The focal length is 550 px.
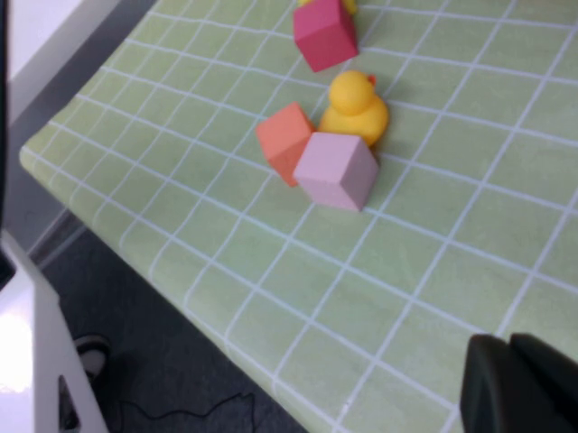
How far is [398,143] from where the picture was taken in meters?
0.36

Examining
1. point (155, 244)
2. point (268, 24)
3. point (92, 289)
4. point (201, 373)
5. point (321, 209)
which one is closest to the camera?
point (321, 209)

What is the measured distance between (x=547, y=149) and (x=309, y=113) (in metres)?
0.17

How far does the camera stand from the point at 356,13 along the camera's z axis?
0.45 metres

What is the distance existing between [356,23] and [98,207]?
0.874 feet

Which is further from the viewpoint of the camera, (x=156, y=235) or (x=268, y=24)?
(x=268, y=24)

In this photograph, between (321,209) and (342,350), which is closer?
(342,350)

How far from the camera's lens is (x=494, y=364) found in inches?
3.93

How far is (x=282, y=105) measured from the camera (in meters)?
0.44

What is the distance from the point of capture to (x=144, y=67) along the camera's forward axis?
0.56 metres

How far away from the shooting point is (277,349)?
0.33 meters

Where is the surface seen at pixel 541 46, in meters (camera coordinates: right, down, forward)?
(0.162, -0.116, 0.352)

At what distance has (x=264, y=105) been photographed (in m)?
0.45

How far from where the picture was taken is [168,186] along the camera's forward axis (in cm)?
45.1

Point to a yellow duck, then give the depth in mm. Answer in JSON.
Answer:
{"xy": [357, 107], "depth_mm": 355}

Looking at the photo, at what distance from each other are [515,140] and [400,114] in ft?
0.26

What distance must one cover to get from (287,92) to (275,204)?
0.350ft

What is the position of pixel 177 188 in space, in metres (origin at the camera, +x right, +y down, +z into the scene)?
(-0.089, -0.033, 0.444)
